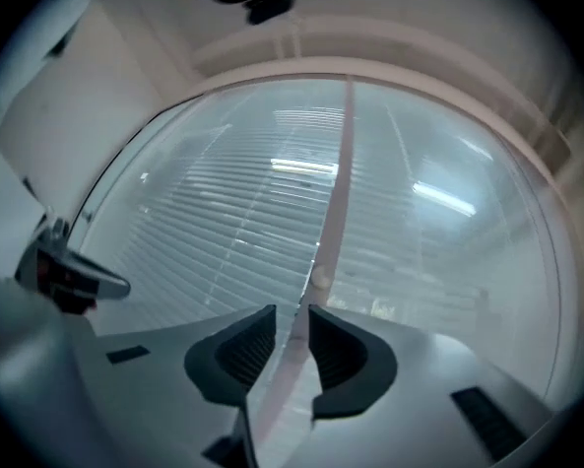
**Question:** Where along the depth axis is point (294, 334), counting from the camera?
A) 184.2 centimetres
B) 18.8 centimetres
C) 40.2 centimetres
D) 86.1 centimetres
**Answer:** B)

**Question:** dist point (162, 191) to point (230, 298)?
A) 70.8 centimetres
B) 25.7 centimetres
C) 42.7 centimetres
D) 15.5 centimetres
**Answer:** C)

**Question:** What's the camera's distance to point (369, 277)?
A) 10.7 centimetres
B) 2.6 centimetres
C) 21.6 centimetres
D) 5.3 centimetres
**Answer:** C)

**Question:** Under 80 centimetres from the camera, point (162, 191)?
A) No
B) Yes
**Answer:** B)

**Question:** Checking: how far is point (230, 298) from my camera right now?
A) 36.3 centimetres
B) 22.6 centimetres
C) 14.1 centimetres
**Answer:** B)

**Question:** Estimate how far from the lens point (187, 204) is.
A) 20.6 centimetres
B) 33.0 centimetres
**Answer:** B)

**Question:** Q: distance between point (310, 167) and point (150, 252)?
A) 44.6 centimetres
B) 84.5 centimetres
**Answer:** A)

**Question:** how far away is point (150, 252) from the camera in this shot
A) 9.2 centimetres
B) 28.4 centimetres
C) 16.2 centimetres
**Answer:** B)

